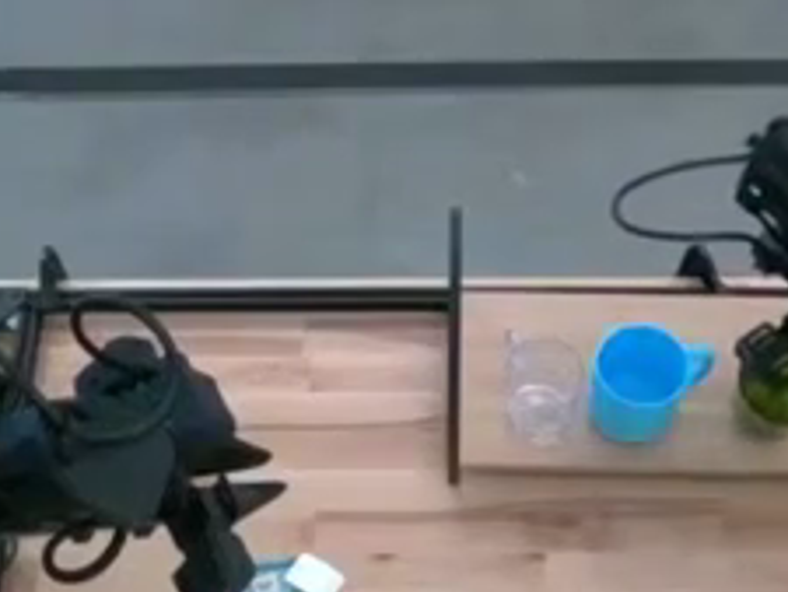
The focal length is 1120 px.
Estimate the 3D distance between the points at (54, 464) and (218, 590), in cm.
13.9
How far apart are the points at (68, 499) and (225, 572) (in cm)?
11.9
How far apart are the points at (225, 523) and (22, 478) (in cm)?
13.2
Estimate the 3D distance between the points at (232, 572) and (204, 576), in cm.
1.8
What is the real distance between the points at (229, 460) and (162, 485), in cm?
9.9
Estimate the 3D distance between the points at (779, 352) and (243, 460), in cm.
44.4
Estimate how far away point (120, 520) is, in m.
0.643
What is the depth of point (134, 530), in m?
0.675
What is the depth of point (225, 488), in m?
0.668
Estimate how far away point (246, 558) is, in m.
0.635
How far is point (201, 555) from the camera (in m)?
0.634
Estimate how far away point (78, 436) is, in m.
0.539
